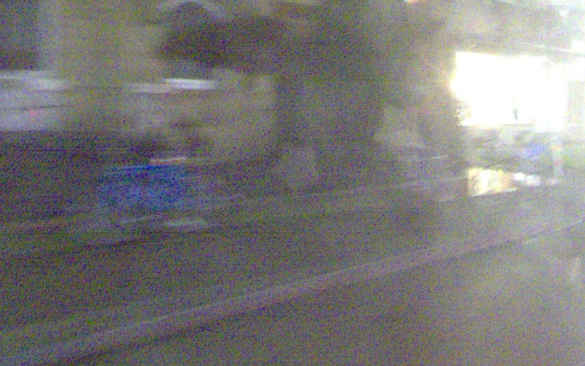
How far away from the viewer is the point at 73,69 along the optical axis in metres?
12.6

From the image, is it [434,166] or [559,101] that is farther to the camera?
[559,101]

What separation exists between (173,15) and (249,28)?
547 cm

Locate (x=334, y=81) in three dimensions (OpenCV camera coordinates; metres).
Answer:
(0.68, -1.57, 10.67)

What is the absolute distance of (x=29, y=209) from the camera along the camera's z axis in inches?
265

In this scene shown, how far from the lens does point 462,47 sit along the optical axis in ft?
73.2

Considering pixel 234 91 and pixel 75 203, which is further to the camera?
pixel 234 91

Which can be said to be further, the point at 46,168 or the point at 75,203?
the point at 46,168

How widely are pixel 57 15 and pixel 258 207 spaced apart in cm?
684

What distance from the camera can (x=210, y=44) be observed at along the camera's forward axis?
30.0 feet

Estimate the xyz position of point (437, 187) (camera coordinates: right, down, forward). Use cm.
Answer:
(227, 5, 1078)

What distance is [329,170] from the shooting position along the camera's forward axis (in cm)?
1100

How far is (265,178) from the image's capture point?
395 inches

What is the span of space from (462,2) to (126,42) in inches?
522

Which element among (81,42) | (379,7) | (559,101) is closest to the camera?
(379,7)

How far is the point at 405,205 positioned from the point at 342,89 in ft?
6.80

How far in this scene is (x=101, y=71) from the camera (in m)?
13.0

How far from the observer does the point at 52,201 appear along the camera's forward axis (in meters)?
7.25

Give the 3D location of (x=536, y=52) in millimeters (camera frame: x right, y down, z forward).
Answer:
(9372, -4912, 26151)

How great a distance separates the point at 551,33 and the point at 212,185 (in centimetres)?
2118

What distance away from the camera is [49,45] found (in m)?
12.4

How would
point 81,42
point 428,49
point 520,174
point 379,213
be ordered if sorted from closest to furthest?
point 379,213, point 81,42, point 520,174, point 428,49

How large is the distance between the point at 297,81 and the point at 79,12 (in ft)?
26.5
